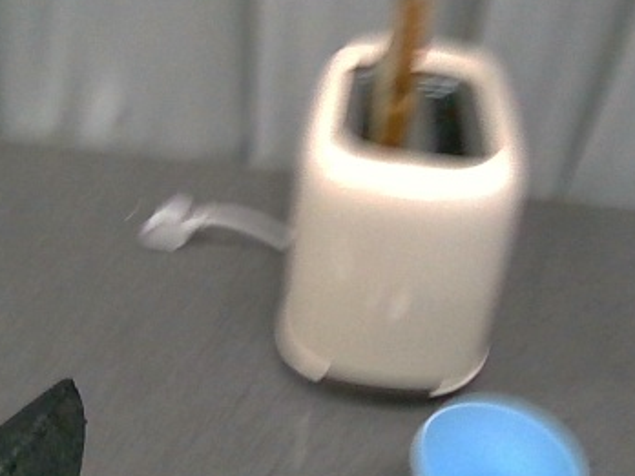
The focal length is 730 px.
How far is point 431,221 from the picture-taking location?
1.328 ft

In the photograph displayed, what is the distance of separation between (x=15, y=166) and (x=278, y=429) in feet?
1.399

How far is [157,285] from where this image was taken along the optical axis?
0.569 metres

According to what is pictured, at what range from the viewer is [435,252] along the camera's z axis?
0.416 meters

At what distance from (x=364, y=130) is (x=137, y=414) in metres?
0.231

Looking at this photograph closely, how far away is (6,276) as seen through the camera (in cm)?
57.2

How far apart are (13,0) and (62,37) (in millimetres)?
53

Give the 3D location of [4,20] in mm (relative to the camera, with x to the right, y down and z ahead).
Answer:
(-293, -203, 677)

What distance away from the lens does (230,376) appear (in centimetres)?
48.8

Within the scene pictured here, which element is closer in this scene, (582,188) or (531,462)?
(531,462)

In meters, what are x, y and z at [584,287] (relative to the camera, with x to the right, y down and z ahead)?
(0.221, 0.041, 0.604)

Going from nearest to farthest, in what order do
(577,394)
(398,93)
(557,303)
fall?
(398,93)
(577,394)
(557,303)

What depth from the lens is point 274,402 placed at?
1.548 feet

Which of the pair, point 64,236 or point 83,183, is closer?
point 64,236

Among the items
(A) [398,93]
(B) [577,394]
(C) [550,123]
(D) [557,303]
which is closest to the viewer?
(A) [398,93]

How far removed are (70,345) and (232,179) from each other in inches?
10.36

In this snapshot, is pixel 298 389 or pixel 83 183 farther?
pixel 83 183

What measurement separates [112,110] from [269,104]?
158 millimetres

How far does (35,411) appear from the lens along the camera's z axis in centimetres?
8.5

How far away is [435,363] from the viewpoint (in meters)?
0.464

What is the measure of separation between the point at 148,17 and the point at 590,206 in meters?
0.457

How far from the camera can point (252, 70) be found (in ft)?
2.241

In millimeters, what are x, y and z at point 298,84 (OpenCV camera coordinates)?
(-18, -143, 685)
